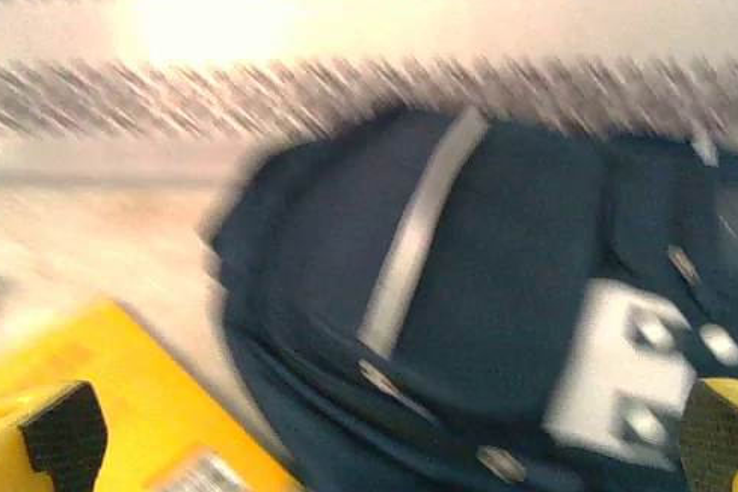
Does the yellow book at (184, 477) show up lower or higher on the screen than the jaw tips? lower
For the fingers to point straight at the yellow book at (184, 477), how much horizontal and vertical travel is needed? left: 4.2 inches, down: 7.7 inches
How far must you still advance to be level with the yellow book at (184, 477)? 5.5 inches
